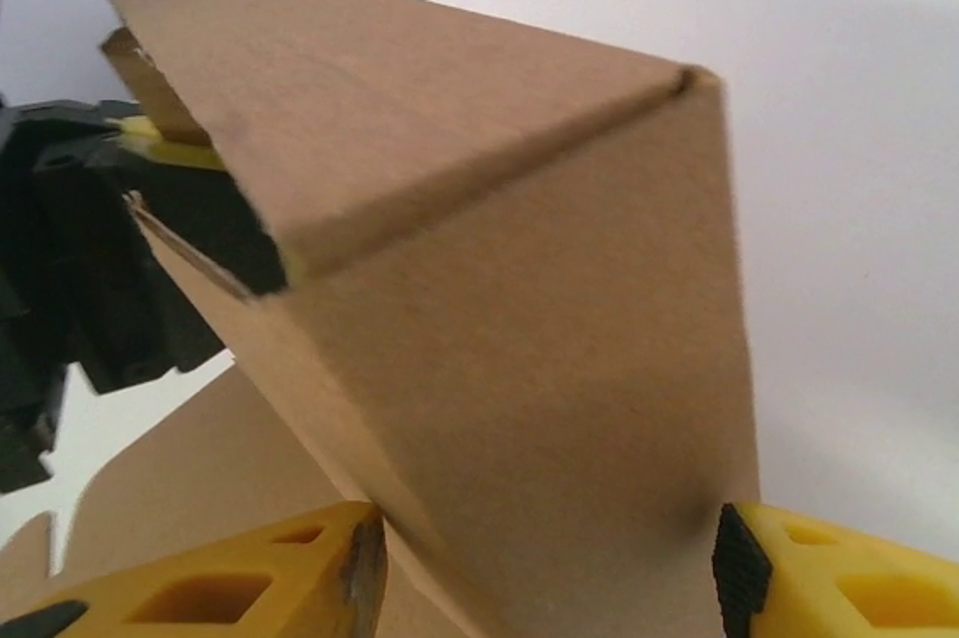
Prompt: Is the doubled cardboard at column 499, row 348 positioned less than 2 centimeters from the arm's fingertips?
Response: no

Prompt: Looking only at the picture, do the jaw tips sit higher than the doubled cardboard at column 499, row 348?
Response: no

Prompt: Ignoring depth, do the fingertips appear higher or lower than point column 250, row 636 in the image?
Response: higher

